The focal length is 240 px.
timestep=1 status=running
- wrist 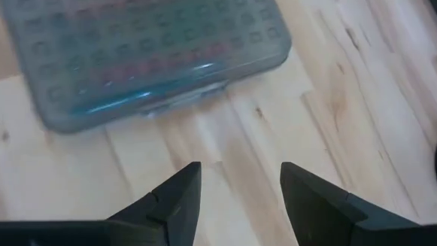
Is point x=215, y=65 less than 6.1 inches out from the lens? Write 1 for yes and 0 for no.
0
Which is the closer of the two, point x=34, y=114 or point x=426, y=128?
Point x=34, y=114.
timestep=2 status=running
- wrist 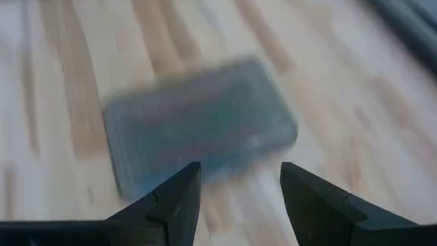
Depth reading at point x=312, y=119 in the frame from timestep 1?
10.7 inches.
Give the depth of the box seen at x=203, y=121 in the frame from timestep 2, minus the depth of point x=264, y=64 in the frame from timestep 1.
4.8 inches.
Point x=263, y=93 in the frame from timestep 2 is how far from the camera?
13.9 inches.
